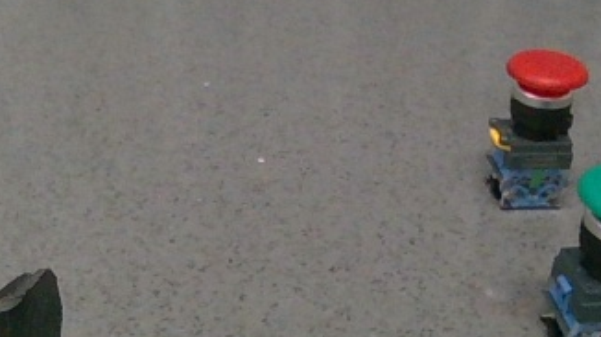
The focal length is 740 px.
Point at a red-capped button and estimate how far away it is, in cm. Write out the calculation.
Position in the image: (548, 74)
Opposite edges: (509, 73), (587, 73)
Apparent span = 587 − 509 = 78 px
True span ≈ 3.7 cm
Distance from the camera = focal length × true span ÷ apparent span = 740 × 3.7 ÷ 78 = 35.1 cm
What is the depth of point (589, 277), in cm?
27.9
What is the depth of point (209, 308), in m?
0.316
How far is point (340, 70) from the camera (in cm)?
53.2
